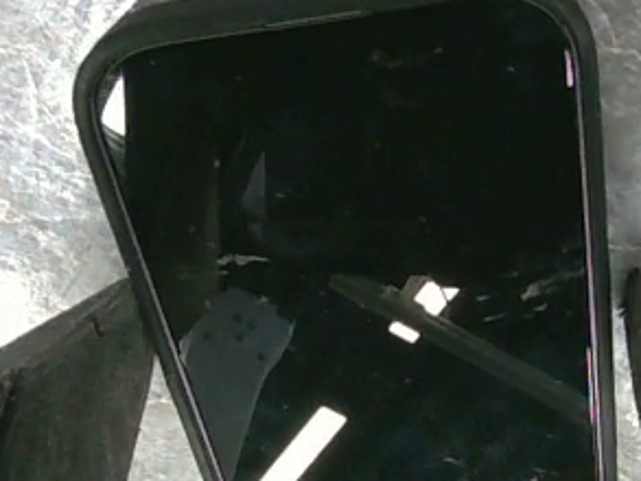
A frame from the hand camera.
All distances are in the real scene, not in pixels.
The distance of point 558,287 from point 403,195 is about one inch.
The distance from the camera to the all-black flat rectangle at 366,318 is five inches.
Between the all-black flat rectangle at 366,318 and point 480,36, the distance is two inches.
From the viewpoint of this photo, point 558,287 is five inches away.
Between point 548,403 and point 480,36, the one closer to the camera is point 480,36.
